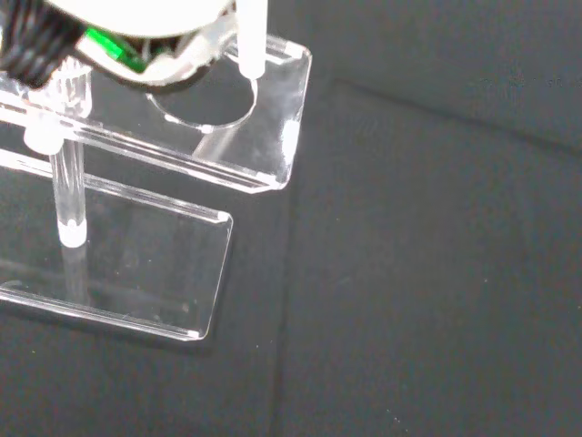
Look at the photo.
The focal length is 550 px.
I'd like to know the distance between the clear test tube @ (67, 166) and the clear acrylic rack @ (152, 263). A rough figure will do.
about 4 inches
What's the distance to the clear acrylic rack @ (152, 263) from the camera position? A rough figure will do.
about 15 inches
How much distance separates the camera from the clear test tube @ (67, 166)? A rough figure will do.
about 11 inches
